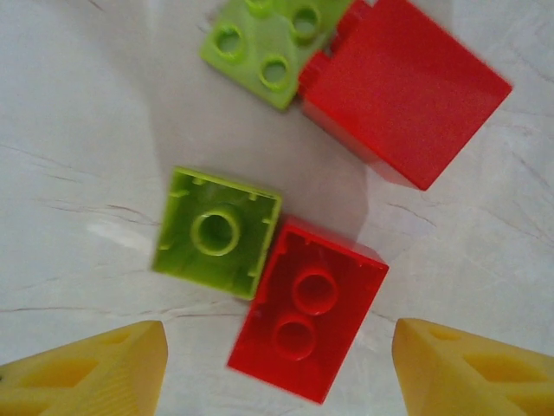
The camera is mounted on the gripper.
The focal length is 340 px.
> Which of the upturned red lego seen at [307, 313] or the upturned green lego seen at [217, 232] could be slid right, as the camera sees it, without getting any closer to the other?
The upturned red lego.
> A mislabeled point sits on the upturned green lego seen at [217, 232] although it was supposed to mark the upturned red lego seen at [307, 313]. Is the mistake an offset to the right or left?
Left.
